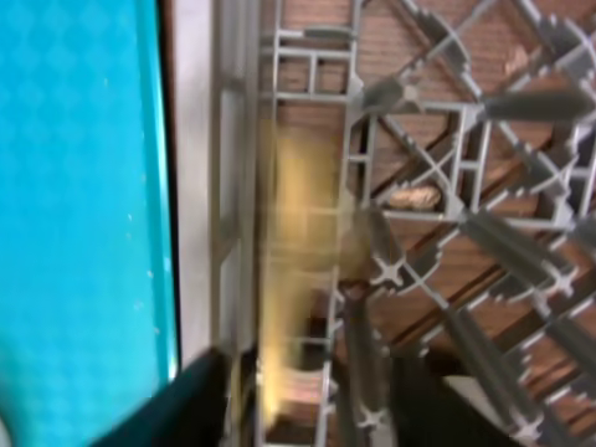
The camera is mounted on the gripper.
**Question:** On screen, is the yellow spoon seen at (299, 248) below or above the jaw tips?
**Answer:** Above.

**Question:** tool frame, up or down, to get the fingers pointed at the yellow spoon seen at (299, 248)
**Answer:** down

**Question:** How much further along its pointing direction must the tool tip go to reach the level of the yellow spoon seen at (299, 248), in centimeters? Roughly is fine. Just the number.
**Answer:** 11

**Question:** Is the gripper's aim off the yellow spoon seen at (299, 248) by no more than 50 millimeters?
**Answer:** Yep.

